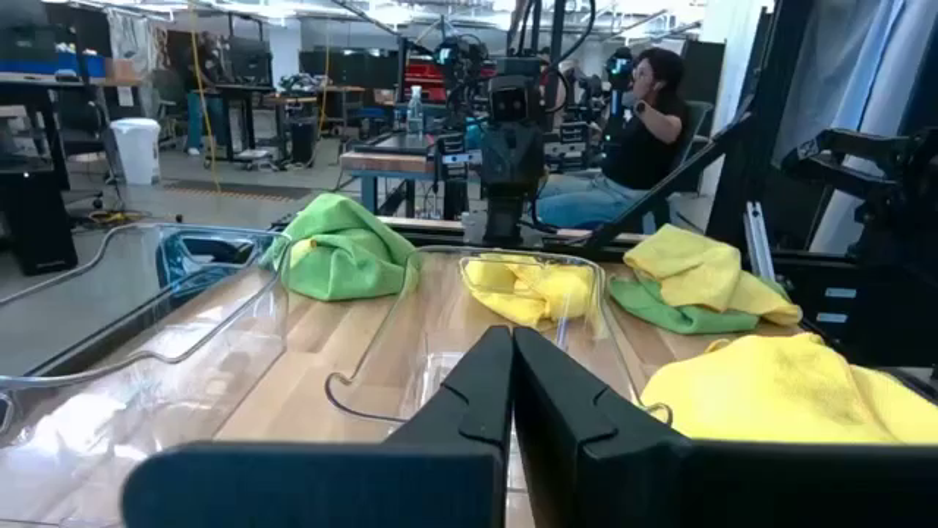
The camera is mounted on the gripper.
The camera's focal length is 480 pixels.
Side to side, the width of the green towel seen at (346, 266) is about 0.170 m.
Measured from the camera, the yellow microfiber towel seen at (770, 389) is 0.305 m away.
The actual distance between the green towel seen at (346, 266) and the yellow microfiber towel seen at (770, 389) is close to 0.438 m.
